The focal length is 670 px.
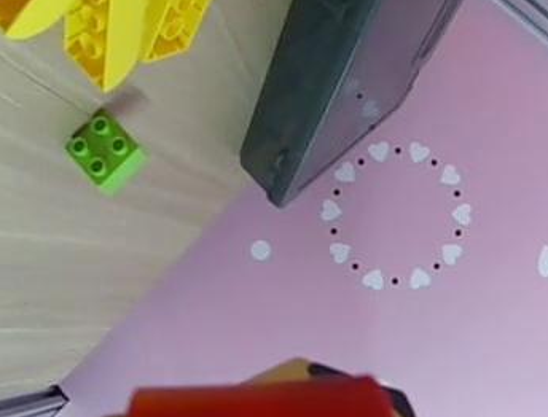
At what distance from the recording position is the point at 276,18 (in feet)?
1.456

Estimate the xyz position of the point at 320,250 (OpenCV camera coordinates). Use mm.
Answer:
(53, 48, 755)

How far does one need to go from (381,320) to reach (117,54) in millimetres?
538

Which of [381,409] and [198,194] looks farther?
[198,194]

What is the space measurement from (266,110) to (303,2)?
11.4cm

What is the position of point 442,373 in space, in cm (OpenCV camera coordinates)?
(18.7, 18.8, 72.1)

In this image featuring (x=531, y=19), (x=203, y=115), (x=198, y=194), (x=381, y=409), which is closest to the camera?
(x=381, y=409)

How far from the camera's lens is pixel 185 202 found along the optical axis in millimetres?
573

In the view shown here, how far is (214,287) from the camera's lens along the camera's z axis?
76.7cm

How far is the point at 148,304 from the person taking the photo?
0.776m

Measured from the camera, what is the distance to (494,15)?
2.452ft

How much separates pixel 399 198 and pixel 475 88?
6.13 inches

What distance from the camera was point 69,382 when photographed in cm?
77.9

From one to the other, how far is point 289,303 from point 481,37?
38.1cm

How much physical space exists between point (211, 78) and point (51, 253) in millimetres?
160

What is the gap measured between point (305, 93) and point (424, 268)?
0.331m

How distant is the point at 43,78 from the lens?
0.292 metres

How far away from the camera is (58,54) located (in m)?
0.289

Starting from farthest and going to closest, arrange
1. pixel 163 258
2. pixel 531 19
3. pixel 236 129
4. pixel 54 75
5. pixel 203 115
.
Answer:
pixel 531 19 > pixel 163 258 > pixel 236 129 > pixel 203 115 > pixel 54 75

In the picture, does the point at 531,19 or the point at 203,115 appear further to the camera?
the point at 531,19

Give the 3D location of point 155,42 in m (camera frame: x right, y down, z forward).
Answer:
(-0.057, -0.079, 0.313)

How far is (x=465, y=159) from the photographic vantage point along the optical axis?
73.8 centimetres

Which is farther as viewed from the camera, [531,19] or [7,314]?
[531,19]
